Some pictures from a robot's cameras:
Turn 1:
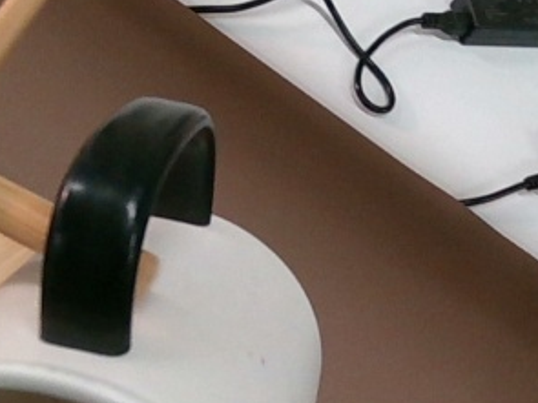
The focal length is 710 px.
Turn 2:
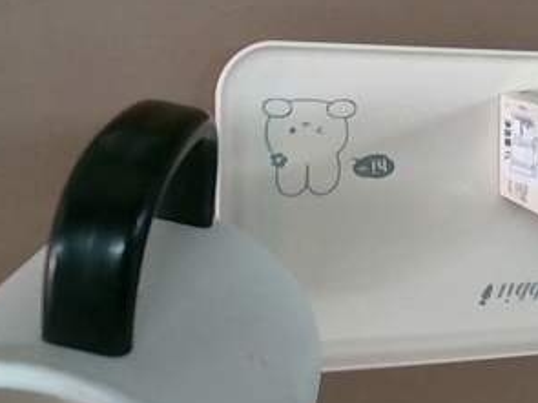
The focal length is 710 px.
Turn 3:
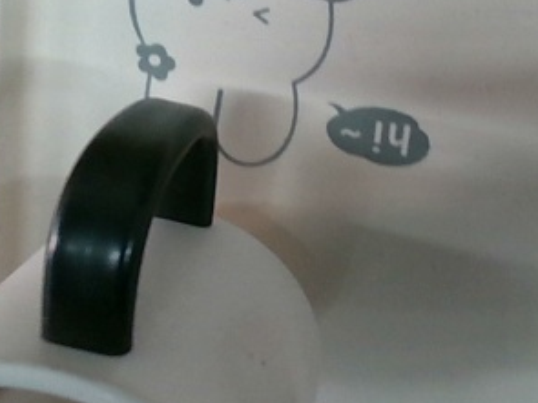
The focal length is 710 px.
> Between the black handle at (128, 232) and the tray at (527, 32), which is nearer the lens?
the black handle
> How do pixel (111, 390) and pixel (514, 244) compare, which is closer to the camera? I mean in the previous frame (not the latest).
pixel (111, 390)
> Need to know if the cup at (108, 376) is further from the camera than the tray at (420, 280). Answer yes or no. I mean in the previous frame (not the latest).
no
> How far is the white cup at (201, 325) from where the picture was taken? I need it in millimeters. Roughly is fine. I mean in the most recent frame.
144 millimeters
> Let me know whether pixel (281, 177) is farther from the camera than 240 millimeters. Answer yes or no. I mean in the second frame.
yes
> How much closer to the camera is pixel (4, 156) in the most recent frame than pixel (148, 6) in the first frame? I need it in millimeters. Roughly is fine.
336 millimeters
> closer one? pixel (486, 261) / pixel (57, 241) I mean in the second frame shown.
pixel (57, 241)
